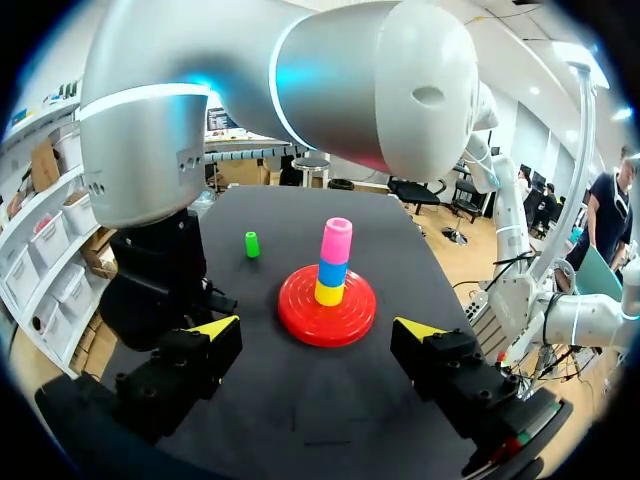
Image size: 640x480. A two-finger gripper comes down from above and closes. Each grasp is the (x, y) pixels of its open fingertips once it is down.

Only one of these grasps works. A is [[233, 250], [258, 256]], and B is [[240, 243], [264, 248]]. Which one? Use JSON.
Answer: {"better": "B", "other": "misses"}

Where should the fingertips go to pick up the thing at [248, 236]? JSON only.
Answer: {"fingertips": [[245, 254], [259, 238]]}

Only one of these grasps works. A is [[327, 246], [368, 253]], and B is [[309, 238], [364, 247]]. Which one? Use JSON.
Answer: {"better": "B", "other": "finger_hits_object"}

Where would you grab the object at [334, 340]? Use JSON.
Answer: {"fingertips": [[315, 242], [357, 246]]}

